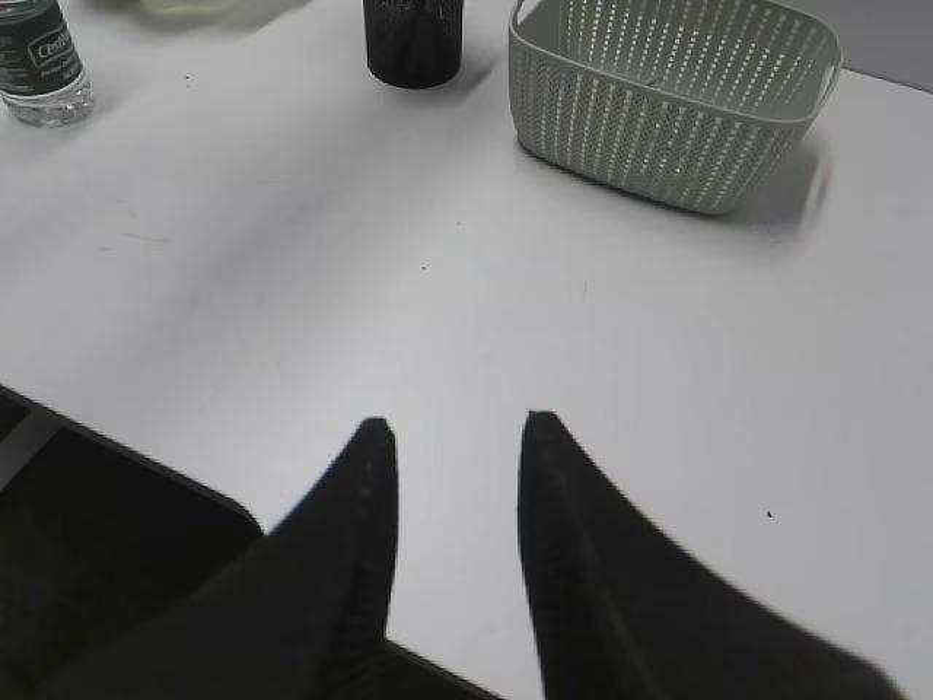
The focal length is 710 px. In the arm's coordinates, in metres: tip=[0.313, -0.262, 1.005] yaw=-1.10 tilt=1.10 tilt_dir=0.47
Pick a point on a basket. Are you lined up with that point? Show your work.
Basket: pixel (656, 131)
Where the gripper would land if lowered straight down: below the image
Error right in the image ≈ 0.128 m
Error up in the image ≈ 0.309 m
Image right, in the arm's axes = (cos(yaw), sin(yaw)) = (cos(-1.10), sin(-1.10)) = (0.454, -0.891)
Image up, in the arm's axes = (-sin(yaw), cos(yaw)) = (0.891, 0.454)
Move = error right · image right + error up · image up = 0.128 · (0.454, -0.891) + 0.309 · (0.891, 0.454) = (0.333, 0.026) m
New position = tip + move = (0.313, -0.262) + (0.333, 0.026) = (0.646, -0.236) m
Length of the move = √(0.333² + 0.026²) = 0.334 m
Lined up (within 0.02 m)? 0.334 ≥ 0.02, so no
